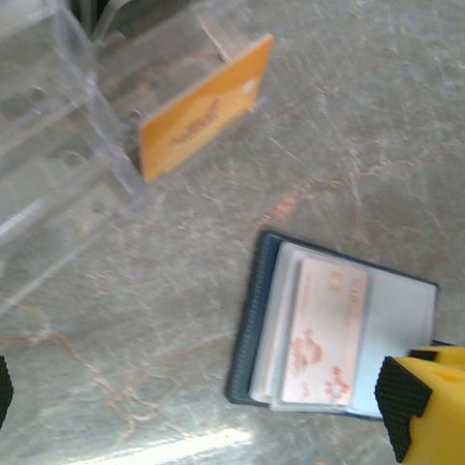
Question: sideways move needed to align with the pale VIP card @ column 325, row 334 (mm)? Number only. Use signs: + is right.
Answer: 82

Question: What's the camera depth reading for the pale VIP card @ column 325, row 334 (mm)? Number only.
Answer: 235

